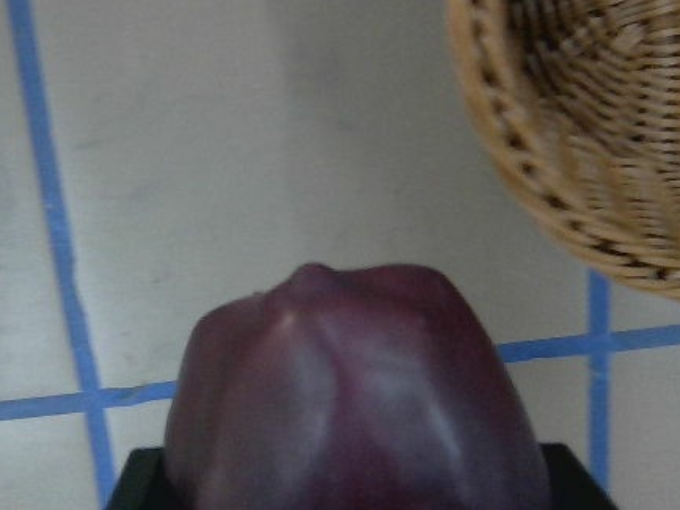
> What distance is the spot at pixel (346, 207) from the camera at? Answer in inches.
approximately 12.6 inches
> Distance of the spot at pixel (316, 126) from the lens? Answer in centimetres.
approximately 30.8 centimetres
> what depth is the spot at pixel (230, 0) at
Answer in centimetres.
approximately 29.0 centimetres
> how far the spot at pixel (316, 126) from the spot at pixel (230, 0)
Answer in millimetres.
approximately 63 millimetres
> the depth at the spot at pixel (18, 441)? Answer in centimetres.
approximately 34.3 centimetres
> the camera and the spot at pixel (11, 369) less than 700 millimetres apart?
yes
